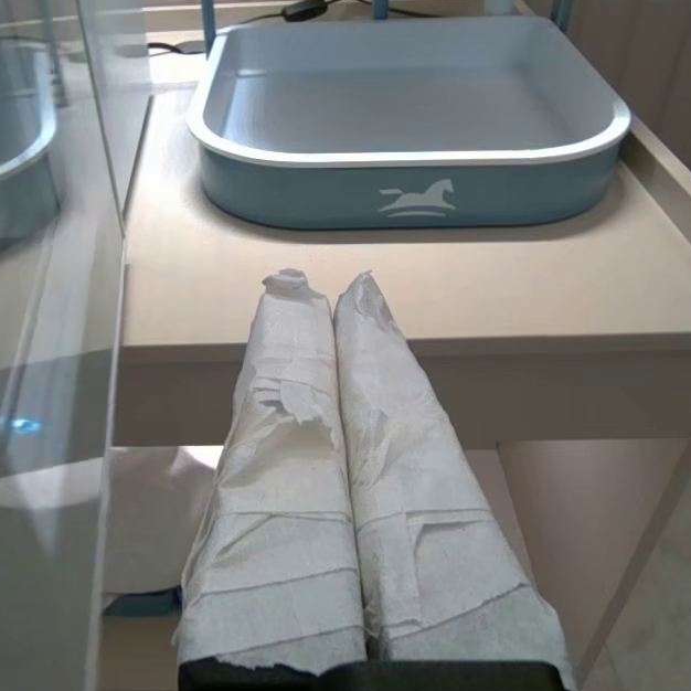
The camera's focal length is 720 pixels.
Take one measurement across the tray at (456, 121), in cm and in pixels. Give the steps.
True size ~ 33.2 cm
Endpoints: (192, 132), (629, 115)
Apparent size = sqrt((629 - 192)**2 + (132 - 115)**2) = 437 px
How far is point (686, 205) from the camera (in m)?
0.509
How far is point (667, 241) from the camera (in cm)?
51.3
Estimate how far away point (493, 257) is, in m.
0.509
